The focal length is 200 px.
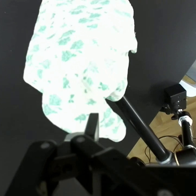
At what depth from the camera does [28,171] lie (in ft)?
0.300

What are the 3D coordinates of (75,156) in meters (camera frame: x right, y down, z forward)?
(-0.012, 0.033, 0.113)

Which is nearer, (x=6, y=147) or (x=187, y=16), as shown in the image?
(x=187, y=16)

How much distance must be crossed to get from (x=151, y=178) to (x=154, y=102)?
18.64 inches

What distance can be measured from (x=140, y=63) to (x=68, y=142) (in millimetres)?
360

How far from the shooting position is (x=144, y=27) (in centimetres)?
39.6

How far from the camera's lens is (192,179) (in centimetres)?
8.5

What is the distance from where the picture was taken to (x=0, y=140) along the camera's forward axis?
501 millimetres

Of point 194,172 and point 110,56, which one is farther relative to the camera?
point 110,56

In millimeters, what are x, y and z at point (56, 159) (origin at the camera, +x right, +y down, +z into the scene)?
(-22, 33, 111)

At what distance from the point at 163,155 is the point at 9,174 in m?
0.464

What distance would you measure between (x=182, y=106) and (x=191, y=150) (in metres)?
0.220

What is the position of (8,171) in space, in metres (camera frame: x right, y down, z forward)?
(-0.244, 0.204, 0.574)

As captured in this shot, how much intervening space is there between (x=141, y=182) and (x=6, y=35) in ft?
1.185

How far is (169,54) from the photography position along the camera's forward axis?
446 mm

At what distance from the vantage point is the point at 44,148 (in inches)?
4.18

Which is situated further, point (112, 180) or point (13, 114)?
point (13, 114)

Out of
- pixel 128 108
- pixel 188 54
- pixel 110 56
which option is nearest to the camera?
pixel 110 56

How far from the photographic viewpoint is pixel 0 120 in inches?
18.33

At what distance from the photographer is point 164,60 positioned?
0.453 m

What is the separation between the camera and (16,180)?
0.285 feet

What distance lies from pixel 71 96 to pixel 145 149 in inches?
74.46

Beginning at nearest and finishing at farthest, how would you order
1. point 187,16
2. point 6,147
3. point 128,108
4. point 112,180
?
point 112,180 < point 128,108 < point 187,16 < point 6,147
